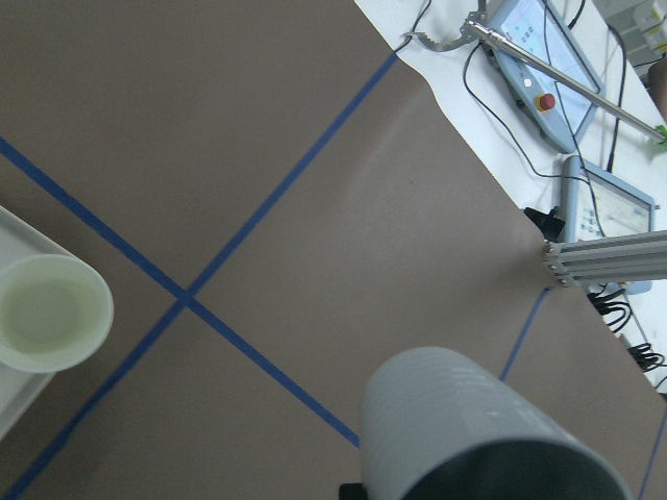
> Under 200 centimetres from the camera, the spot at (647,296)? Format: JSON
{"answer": true}
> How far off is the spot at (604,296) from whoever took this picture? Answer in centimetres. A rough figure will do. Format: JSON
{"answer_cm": 90}
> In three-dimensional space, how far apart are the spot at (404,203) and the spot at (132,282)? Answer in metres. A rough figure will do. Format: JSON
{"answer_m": 0.32}
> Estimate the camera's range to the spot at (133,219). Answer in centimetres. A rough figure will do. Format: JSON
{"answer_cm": 42}
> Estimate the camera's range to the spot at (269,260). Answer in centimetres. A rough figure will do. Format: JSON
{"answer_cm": 49}
